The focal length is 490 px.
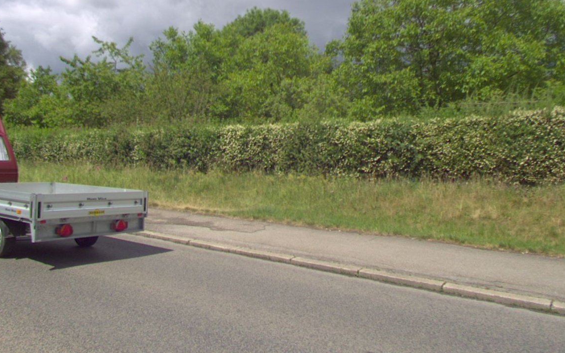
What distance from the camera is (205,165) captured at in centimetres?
1600

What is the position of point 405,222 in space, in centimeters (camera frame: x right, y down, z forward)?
(249, 90, 1058)

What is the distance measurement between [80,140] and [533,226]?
1673 centimetres

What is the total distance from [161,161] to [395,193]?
875 centimetres

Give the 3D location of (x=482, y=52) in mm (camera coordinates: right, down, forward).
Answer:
(6902, -4229, 17706)

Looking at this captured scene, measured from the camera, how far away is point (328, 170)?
527 inches

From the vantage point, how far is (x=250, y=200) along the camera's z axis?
13.3 metres

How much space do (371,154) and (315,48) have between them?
11.1m

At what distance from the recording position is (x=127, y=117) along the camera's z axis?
825 inches

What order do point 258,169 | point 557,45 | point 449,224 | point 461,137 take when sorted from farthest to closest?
point 557,45, point 258,169, point 461,137, point 449,224

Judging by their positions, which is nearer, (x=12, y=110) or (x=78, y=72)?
(x=12, y=110)

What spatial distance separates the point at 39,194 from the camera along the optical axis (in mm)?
8580

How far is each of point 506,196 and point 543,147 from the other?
1234 millimetres

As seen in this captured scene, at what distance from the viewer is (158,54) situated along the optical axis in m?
26.8

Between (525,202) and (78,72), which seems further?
(78,72)

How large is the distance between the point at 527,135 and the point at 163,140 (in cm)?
1105

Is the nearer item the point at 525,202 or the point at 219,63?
the point at 525,202

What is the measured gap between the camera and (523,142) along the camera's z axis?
10935 millimetres

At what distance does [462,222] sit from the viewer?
10.2 m

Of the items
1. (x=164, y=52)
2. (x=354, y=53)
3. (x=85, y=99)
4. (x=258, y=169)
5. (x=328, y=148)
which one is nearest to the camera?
(x=328, y=148)

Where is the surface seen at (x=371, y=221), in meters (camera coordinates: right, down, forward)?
(1.82, 0.88, 10.64)

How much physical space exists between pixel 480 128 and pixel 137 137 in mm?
11800

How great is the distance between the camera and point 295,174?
13.7 m
